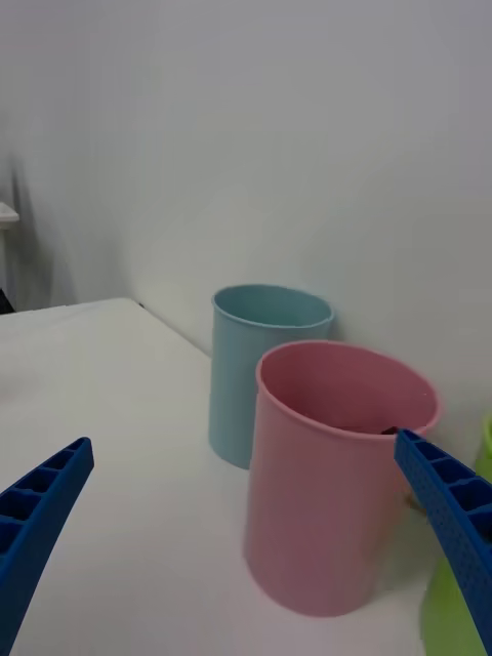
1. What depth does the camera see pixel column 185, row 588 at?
15.9 in from the camera.
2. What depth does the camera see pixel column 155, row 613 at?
15.0 in from the camera.
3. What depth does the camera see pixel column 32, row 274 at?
83.8 in from the camera.
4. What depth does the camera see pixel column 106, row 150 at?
42.8 in from the camera.
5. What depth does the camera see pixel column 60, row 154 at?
54.8 in from the camera.
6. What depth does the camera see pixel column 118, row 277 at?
46.5 in from the camera.
